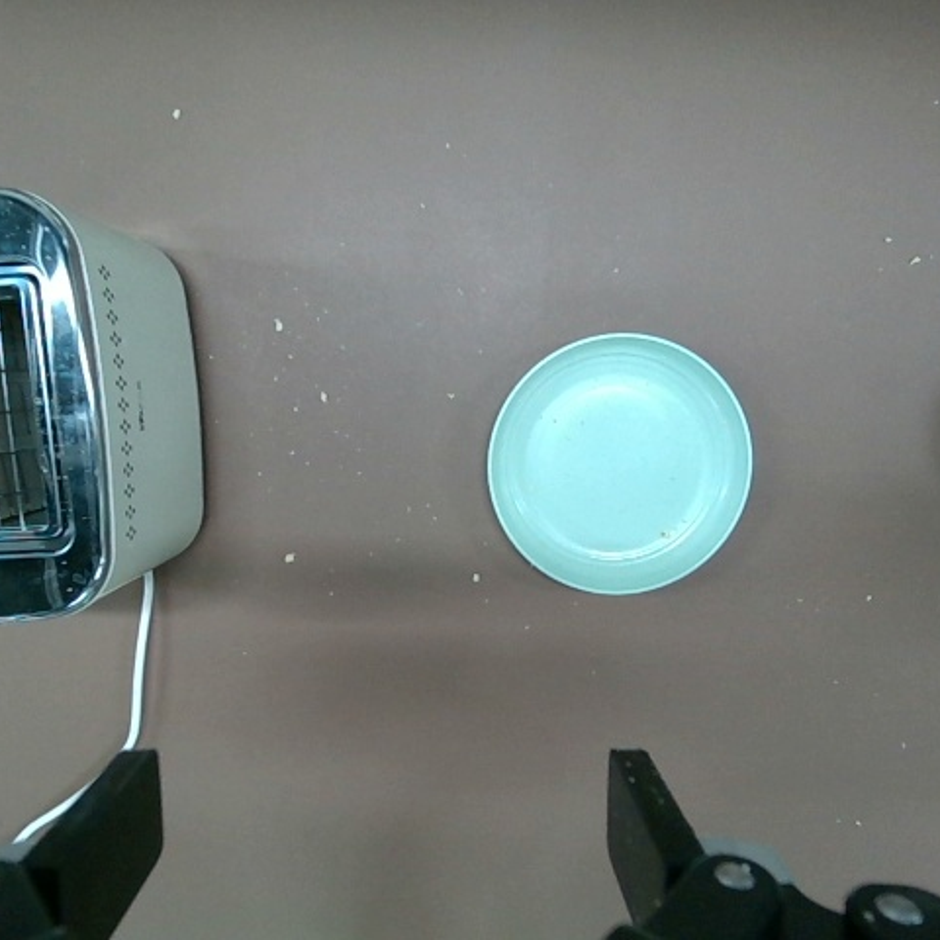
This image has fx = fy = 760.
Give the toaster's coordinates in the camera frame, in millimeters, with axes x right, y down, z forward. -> (-209, -89, 418)
